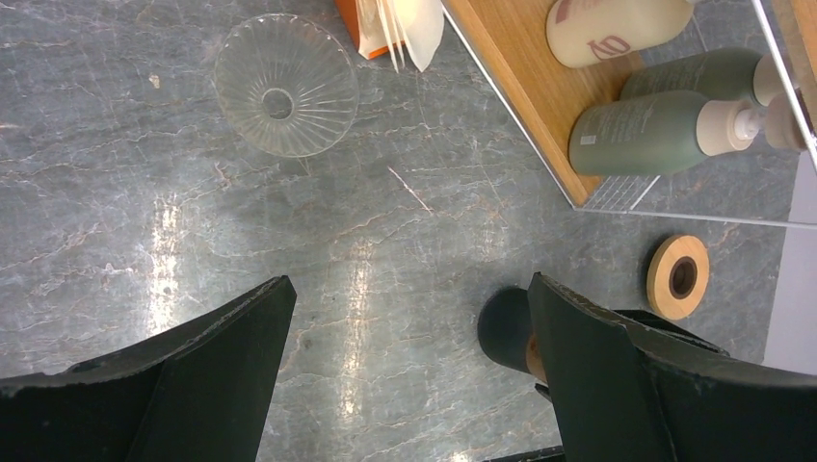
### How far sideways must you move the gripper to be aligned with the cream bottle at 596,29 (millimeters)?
Right: 174mm

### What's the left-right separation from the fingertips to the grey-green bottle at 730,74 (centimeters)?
Right: 30.1cm

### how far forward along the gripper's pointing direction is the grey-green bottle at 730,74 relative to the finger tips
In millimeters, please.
280mm

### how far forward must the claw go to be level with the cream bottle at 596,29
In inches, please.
12.4in

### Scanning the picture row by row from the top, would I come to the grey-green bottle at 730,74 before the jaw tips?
Yes

